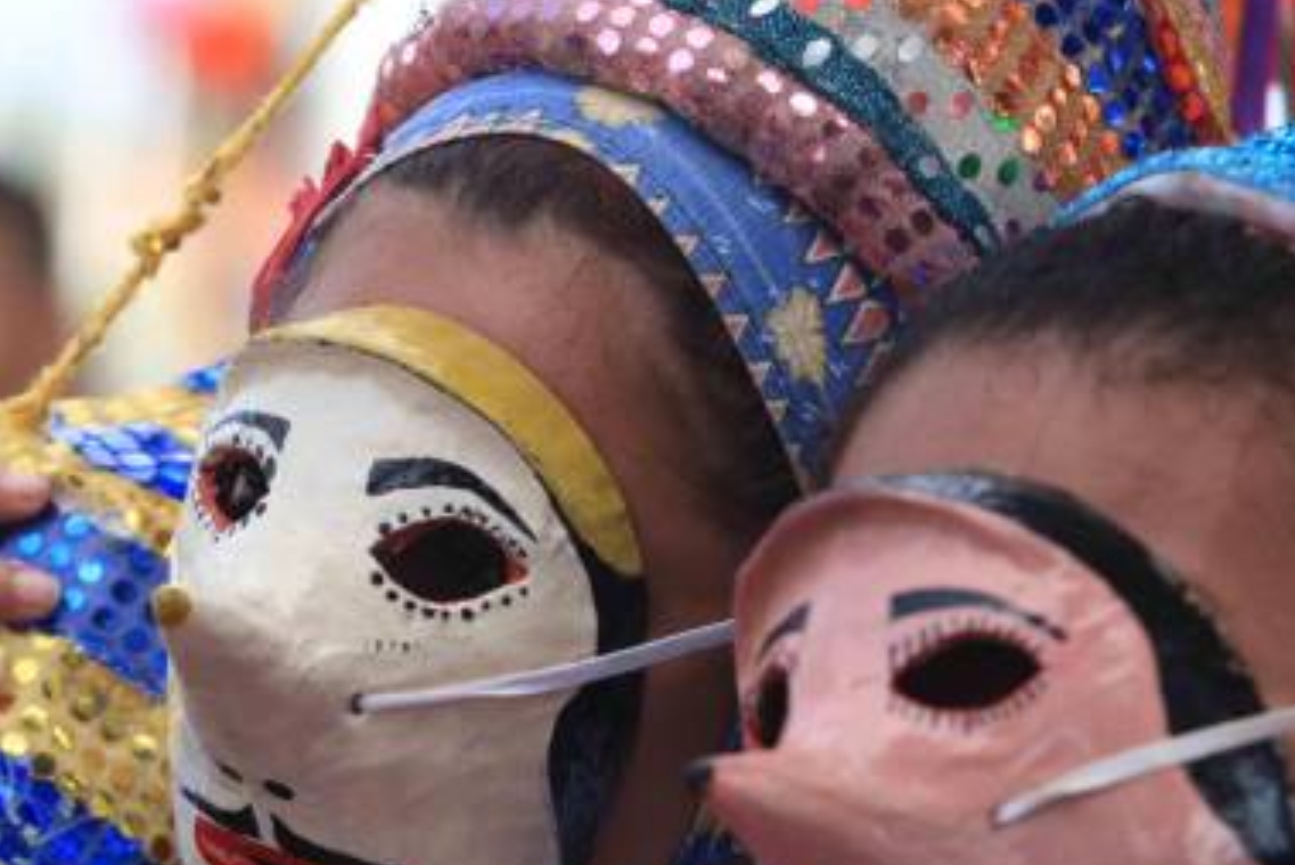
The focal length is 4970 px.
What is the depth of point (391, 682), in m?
1.22
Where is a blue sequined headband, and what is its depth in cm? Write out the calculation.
Location: (712, 230)
Opposite edges: (480, 80), (869, 367)
Apparent size = sqrt((869 - 480)**2 + (367 - 80)**2) = 483 px
Real size ~ 12.3 cm
Distance from the camera = focal length * real size / apparent size = 4970 * 12.3 / 483 = 126.6 cm
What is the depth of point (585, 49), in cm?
128.7
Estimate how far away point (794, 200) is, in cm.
127.1
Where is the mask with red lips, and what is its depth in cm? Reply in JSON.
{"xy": [380, 596], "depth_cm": 122.2}
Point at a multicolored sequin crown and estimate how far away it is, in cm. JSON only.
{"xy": [76, 805], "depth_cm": 132.7}
